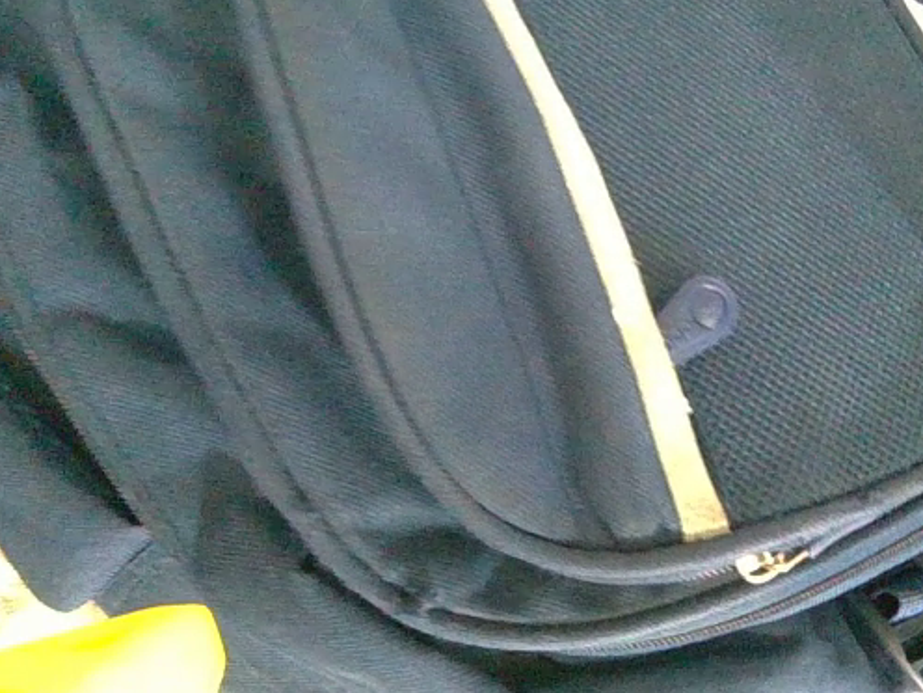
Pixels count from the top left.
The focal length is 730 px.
Question: If the gripper pushed the metal zipper slider at pixel (760, 569) sideways away from itself, which way would the metal zipper slider at pixel (760, 569) slide, left or right, from the camera's view?
Answer: right

Question: After exchanging the two side halves of this picture, would the left half contain the metal zipper slider at pixel (760, 569)?
Answer: yes

